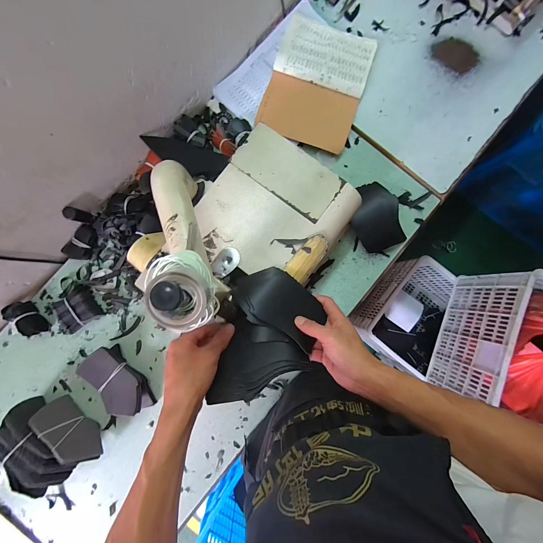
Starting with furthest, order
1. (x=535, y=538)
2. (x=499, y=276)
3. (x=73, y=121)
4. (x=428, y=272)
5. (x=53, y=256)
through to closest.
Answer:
(x=428, y=272), (x=499, y=276), (x=53, y=256), (x=73, y=121), (x=535, y=538)

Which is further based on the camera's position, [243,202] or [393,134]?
[393,134]

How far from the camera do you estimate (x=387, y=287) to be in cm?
111.1

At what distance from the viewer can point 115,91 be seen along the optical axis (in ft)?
1.268

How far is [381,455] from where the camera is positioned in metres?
0.254

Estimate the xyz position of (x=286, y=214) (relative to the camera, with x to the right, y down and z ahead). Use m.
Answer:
(0.025, -0.092, 0.415)

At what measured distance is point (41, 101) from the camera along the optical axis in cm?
32.0

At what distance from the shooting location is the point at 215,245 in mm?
408

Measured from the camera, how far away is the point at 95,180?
1.537ft

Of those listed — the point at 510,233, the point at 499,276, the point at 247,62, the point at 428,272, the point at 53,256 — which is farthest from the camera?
the point at 510,233

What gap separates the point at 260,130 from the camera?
16.62 inches

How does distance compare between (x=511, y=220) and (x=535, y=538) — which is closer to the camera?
(x=535, y=538)

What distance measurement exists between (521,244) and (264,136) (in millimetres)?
1452

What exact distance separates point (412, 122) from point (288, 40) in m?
0.325

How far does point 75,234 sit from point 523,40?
1.073m

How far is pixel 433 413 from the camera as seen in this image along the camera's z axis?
298mm

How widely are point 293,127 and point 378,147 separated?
0.630 ft

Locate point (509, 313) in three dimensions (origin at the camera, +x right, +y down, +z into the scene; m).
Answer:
(0.697, 0.125, 0.743)

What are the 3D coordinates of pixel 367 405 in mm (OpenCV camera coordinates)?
(135, 189, 358)

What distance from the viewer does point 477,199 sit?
4.052 feet

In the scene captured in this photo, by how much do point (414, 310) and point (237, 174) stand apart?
1118 mm

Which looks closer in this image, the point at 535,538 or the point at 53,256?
the point at 535,538

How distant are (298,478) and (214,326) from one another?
210mm
